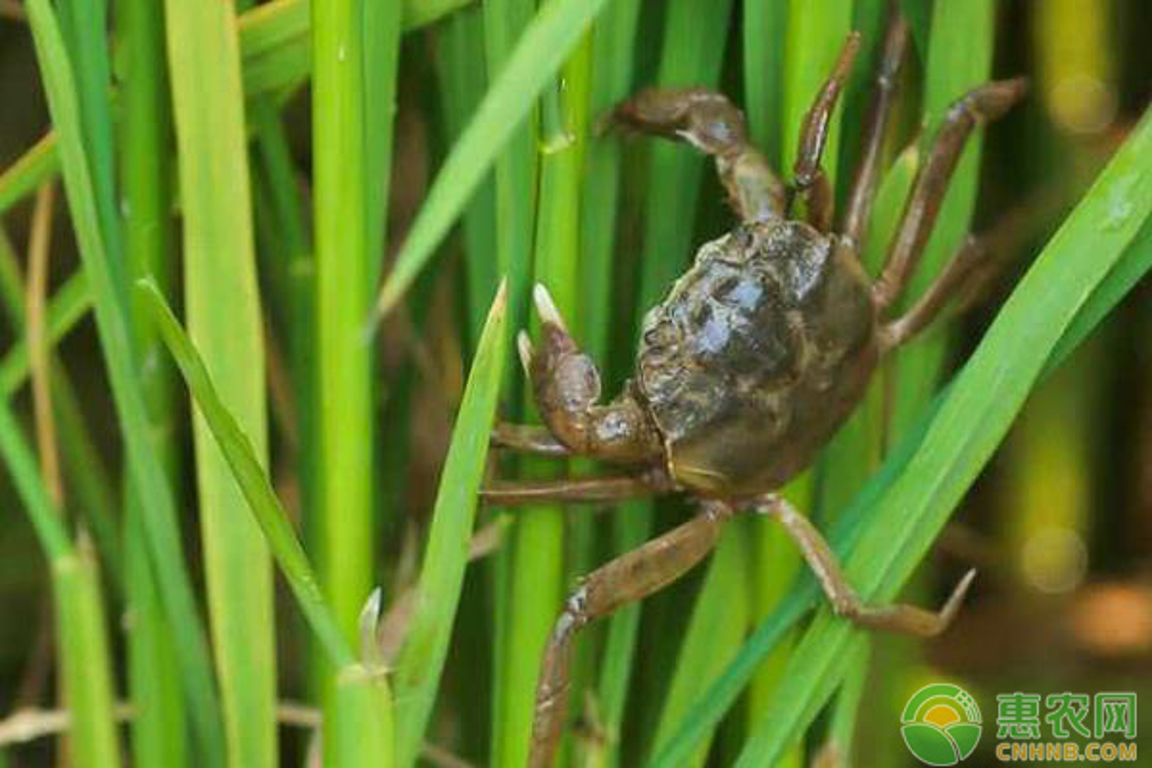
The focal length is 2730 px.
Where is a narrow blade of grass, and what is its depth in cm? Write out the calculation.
Position in the image: (248, 477)
Edge pixels: (144, 281), (344, 665)
Apparent size = √((344 - 144)² + (665 - 281)²) = 433 px
Actual size ≈ 5.2 cm
Distance from the camera = focal length × actual size / apparent size = 2730 × 5.2 / 433 = 32.8 cm
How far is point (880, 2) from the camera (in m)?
0.38
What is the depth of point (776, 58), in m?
0.36
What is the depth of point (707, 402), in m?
0.38
